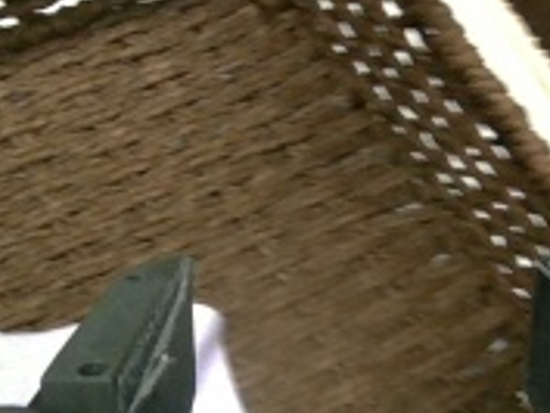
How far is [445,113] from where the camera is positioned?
207 millimetres

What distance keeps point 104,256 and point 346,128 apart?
0.319 feet

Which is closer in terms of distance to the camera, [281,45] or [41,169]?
[41,169]

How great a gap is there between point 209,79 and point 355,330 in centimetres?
10.4

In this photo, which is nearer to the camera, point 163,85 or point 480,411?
point 480,411

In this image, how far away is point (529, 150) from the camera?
0.179m

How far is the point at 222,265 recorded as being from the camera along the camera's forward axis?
0.724ft

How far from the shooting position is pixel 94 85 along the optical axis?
23.9 centimetres

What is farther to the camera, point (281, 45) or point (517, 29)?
point (281, 45)

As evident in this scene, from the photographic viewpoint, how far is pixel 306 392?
8.18 inches

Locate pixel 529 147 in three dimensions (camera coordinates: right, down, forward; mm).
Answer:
(68, -16, 179)

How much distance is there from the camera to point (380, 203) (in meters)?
0.238

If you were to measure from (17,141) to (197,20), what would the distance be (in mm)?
79

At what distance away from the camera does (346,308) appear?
0.725 feet

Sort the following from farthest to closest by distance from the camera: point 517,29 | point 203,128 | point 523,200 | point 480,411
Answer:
point 203,128 > point 480,411 > point 523,200 > point 517,29

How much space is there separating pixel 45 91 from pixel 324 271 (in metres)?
0.113

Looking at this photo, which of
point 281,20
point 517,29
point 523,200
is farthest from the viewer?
point 281,20

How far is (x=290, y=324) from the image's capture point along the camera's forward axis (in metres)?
0.216

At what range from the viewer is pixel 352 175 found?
24.1 centimetres

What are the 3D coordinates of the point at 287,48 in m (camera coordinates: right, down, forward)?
(0.005, -0.059, 0.259)

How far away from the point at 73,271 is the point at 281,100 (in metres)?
0.096

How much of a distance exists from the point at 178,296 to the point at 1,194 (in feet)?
0.477

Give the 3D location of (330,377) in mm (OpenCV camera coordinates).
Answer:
(18, 55, 211)
